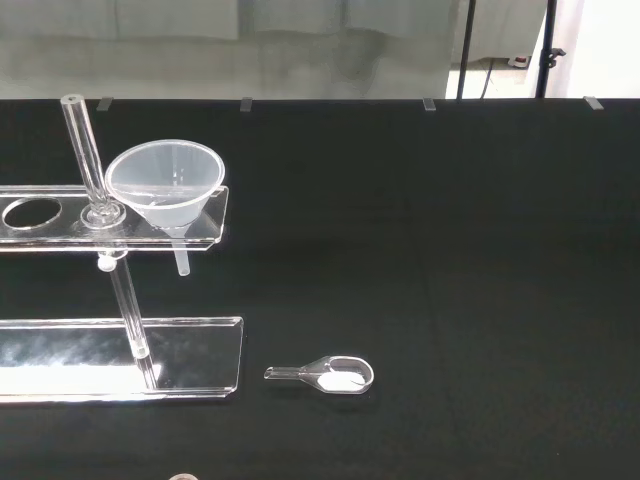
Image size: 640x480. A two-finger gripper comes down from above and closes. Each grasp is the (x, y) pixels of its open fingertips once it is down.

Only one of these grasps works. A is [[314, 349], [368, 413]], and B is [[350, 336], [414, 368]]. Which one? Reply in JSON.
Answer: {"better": "A", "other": "misses"}

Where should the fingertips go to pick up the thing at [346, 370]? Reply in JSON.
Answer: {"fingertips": [[296, 362], [380, 385]]}

